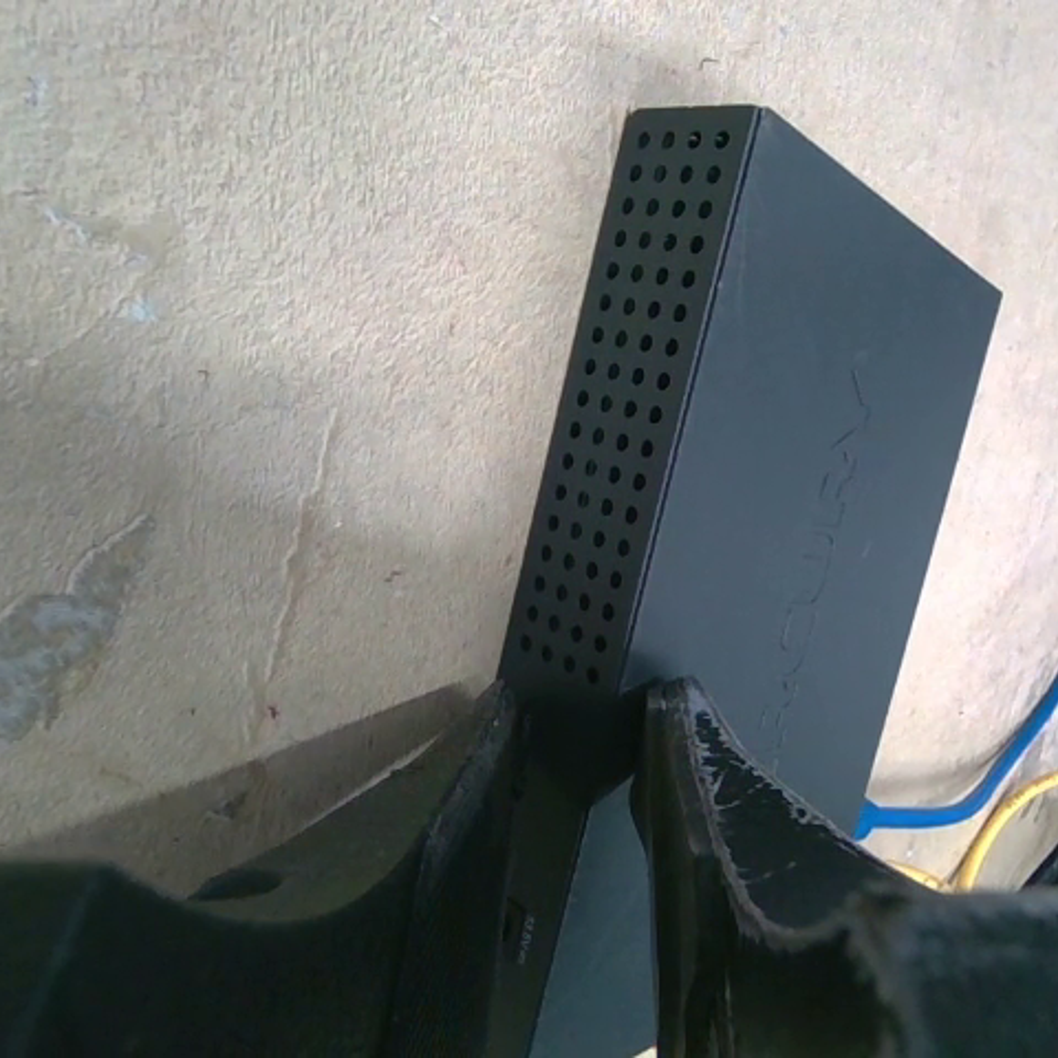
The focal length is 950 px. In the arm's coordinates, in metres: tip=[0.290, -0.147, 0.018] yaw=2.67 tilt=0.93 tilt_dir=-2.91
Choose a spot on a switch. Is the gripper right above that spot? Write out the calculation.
Switch: at (754, 441)
Where the gripper would land: (594, 692)
Offset right in the picture ≈ 0.027 m
Offset up in the picture ≈ 0.037 m
Picture right, in the arm's axes = (cos(yaw), sin(yaw)) = (cos(2.67), sin(2.67)) = (-0.891, 0.454)
Picture up, in the arm's axes = (-sin(yaw), cos(yaw)) = (-0.454, -0.891)
Move = offset right · picture right + offset up · picture up = 0.027 · (-0.891, 0.454) + 0.037 · (-0.454, -0.891) = (-0.041, -0.021) m
Target = tip + move = (0.290, -0.147) + (-0.041, -0.021) = (0.249, -0.168) m
Distance to move = √((-0.041)² + (-0.021)²) = 0.046 m
Lined up (within 0.02 m)? 0.046 ≥ 0.02, so no
